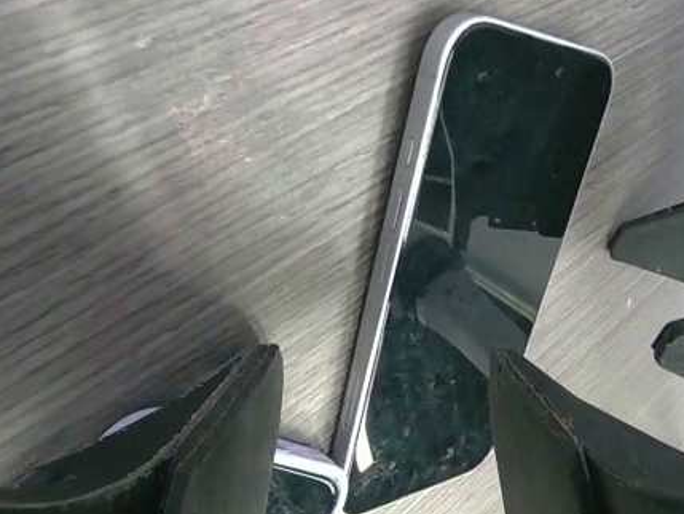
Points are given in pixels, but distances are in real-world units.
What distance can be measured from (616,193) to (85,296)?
18.1cm

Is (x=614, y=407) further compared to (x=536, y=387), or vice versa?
(x=614, y=407)

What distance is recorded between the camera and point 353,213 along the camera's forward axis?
15.4 centimetres

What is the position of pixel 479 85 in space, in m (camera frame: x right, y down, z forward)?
(0.033, -0.041, 0.150)

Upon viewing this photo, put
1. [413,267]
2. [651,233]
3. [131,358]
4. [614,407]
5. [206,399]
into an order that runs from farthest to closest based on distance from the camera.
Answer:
[614,407] → [651,233] → [413,267] → [131,358] → [206,399]

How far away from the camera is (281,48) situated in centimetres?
12.7

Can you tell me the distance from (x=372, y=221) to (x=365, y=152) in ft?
0.060

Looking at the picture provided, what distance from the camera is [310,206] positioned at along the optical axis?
5.73 inches

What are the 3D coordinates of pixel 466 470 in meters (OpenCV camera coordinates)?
(0.044, 0.075, 0.216)

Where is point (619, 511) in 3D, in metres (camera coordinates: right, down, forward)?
(0.029, 0.026, 0.061)

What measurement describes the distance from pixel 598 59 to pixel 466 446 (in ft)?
0.426

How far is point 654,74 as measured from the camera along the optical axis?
207 millimetres

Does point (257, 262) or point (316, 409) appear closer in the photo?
point (257, 262)

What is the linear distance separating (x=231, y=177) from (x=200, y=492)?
0.066 meters

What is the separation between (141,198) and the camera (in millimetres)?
122

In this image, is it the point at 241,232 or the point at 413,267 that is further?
the point at 413,267

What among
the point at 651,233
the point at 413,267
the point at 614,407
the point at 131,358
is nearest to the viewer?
the point at 131,358

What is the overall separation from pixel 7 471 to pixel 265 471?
5.0cm

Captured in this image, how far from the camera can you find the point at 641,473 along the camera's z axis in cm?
6.4

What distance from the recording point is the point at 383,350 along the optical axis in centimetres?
16.8

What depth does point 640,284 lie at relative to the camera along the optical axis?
0.858 ft

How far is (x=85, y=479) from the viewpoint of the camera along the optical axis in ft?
0.229

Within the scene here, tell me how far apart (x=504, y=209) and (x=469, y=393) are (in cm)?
6.3
